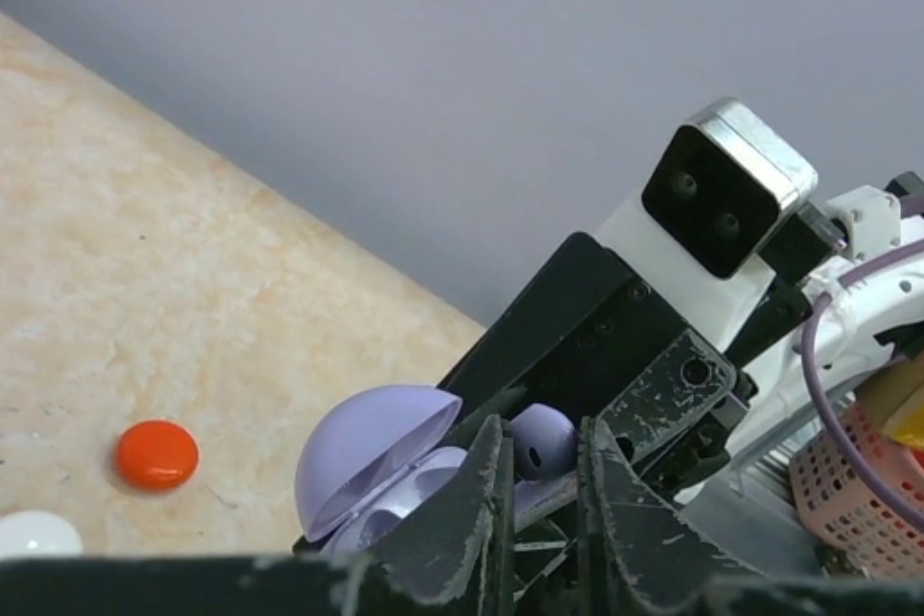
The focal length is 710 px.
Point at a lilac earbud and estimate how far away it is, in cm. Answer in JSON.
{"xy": [543, 429], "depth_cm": 14.0}
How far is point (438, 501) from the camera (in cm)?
9.8
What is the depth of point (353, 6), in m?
0.674
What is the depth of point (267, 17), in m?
0.689
